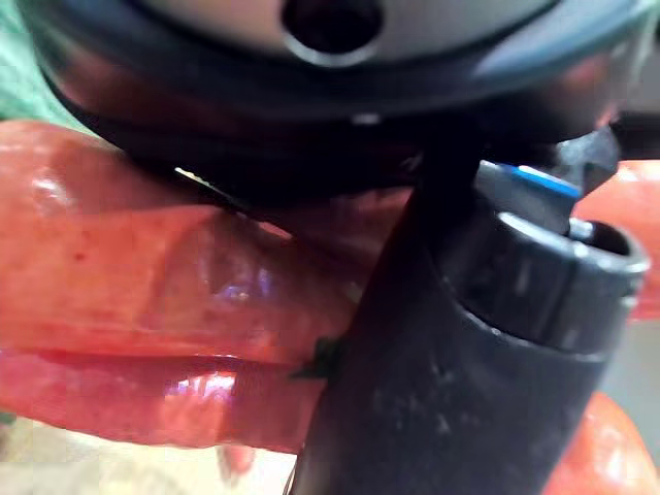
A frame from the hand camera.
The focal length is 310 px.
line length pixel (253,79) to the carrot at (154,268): 4.0 cm
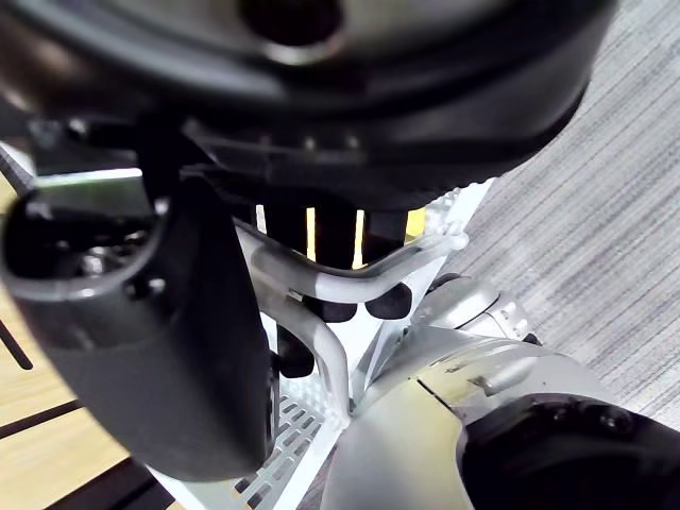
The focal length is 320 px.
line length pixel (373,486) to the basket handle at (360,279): 9.7 cm
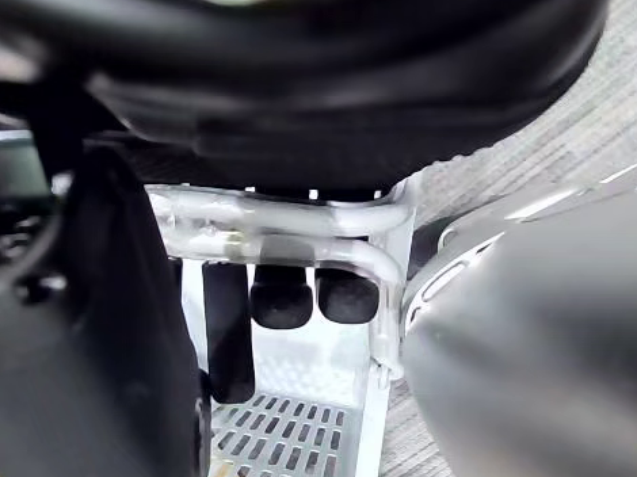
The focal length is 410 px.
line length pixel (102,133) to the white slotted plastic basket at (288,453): 30.4 cm
